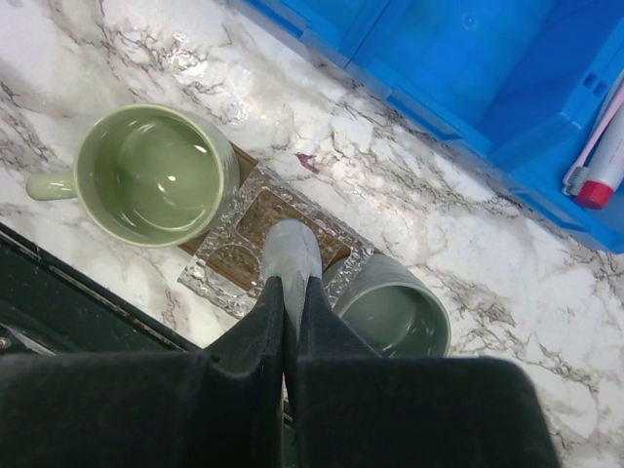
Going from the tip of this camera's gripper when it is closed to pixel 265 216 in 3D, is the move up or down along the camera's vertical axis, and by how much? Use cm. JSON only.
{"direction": "up", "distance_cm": 3.3}

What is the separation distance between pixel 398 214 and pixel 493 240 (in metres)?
0.109

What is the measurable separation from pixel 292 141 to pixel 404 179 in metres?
0.115

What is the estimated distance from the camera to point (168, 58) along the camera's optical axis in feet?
1.090

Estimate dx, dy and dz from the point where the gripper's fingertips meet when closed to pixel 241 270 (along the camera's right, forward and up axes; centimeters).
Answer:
(-4.5, 11.4, -0.4)

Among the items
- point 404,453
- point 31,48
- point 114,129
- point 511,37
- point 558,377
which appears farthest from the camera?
point 558,377

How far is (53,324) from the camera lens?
35.6 cm

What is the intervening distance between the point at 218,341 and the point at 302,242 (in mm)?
82

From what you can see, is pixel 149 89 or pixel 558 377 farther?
pixel 558 377

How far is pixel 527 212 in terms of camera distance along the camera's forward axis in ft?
1.306

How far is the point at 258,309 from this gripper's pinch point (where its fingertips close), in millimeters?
42

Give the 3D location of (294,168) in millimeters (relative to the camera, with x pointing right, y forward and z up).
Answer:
(-19, 361, 65)

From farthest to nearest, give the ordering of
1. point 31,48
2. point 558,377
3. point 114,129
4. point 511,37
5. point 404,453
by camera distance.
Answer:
1. point 558,377
2. point 511,37
3. point 31,48
4. point 114,129
5. point 404,453

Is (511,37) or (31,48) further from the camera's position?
(511,37)

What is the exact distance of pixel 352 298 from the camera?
10.50 inches

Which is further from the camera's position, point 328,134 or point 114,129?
point 328,134

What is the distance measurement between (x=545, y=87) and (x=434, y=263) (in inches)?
7.24

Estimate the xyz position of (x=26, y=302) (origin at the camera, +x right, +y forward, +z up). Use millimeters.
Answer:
(-267, 350, -61)

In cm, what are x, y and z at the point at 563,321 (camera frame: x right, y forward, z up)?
(27.8, 42.4, -9.5)

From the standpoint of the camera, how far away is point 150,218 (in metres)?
0.315

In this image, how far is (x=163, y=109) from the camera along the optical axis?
0.233 metres

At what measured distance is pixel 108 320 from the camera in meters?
0.363

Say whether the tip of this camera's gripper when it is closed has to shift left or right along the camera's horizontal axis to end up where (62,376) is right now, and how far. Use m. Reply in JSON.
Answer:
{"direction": "left", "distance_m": 0.017}

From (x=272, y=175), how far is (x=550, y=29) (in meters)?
0.305

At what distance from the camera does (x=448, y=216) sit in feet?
1.271

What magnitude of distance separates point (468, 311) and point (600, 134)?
8.67 inches

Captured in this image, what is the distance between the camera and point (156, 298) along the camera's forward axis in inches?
14.33
